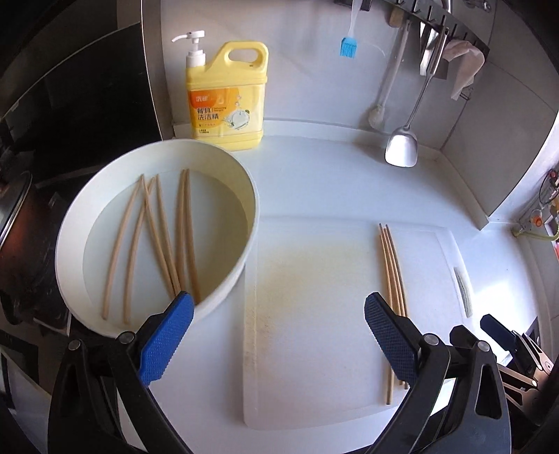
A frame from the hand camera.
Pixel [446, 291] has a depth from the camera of 26 cm.
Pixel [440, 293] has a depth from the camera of 25 cm.
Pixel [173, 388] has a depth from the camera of 17 cm.
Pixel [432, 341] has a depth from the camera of 6 cm.
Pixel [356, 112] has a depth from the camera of 41 cm.
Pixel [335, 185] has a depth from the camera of 37 cm.
